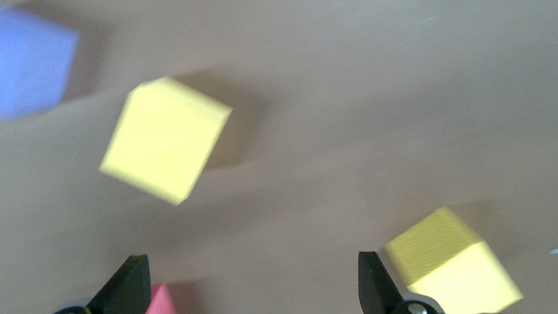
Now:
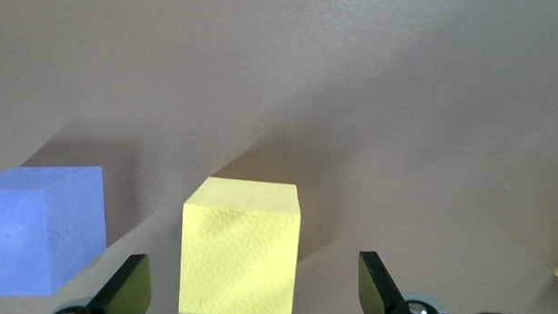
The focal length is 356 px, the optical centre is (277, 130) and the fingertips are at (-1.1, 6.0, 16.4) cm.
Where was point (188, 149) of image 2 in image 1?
[153, 50]
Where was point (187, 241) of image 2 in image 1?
[126, 117]
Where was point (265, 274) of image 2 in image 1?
[178, 158]
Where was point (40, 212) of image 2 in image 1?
[19, 50]
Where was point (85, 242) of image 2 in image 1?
[44, 91]
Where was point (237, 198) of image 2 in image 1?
[178, 100]
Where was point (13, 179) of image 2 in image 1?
[4, 13]
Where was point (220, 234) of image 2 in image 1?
[154, 120]
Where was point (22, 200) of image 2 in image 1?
[7, 33]
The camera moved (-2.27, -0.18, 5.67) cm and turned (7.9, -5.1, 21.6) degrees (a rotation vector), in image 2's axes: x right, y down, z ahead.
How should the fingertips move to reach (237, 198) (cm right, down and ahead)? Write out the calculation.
Match in image 1: (178, 100)
Lens distortion: small
With the camera's turn undone = (178, 100) rotated by (-7.9, 5.1, -21.6) degrees = (215, 180)
Parallax in x = 215 - 237 = -22 px
Pixels from centre = 215 - 277 = -62 px
Depth = (focal length × move right - pixels from centre × move ahead) / parallax = (356 × (-2.27) - (-62) × 5.67) / (-22) = (-808.12 - (-351.54)) / (-22) = -456.58 / (-22) = 20.8 cm
Right of the camera = (x - centre x) × depth / focal length = (237 - 277) × 20.8 / 356 = -2.3 cm
Down from the camera = (y - centre y) × depth / focal length = (198 - 130) × 20.8 / 356 = 4.0 cm
Offset = (right, down, depth) - fingertips = (-2.3, 4.0, 20.8) - (-1.1, 6.0, 16.4) = (-1.2, -2.0, 4.4) cm
Between the fingers? no
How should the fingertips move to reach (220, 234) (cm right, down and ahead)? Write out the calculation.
Match in image 1: (154, 120)
Lens distortion: small
With the camera's turn undone = (154, 120) rotated by (-7.9, 5.1, -21.6) degrees = (200, 208)
Parallax in y = 208 - 234 = -26 px
Pixels from centre = 208 - 130 = 78 px
Depth = (focal length × move down - pixels from centre × move ahead) / parallax = (356 × (-0.18) - 78 × 5.67) / (-26) = (-64.08 - 442.26) / (-26) = -506.34 / (-26) = 19.5 cm
Right of the camera = (x - centre x) × depth / focal length = (220 - 277) × 19.5 / 356 = -3.1 cm
Down from the camera = (y - centre y) × depth / focal length = (234 - 130) × 19.5 / 356 = 5.7 cm
Offset = (right, down, depth) - fingertips = (-3.1, 5.7, 19.5) - (-1.1, 6.0, 16.4) = (-2.0, -0.3, 3.1) cm
Between the fingers? no
